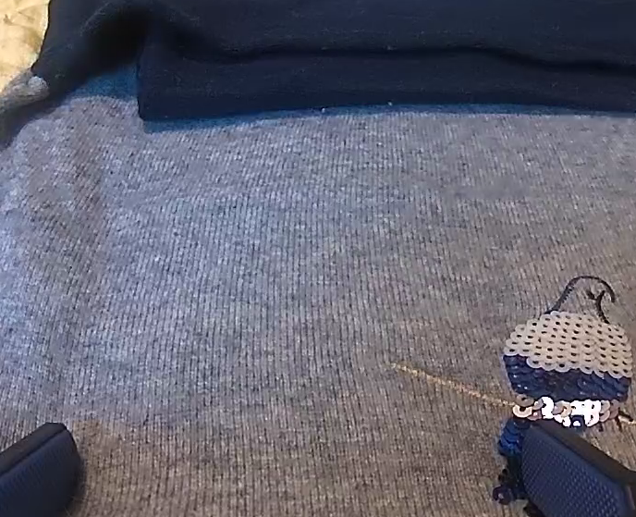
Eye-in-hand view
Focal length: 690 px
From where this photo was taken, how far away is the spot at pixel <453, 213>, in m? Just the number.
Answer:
0.210
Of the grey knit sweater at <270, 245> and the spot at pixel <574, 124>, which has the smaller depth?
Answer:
grey knit sweater at <270, 245>
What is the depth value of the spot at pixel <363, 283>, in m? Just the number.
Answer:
0.185
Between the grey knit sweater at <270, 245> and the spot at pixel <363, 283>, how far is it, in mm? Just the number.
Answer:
30
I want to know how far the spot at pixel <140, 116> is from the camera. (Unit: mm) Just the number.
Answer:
245
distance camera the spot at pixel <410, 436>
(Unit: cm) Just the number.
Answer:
14.8
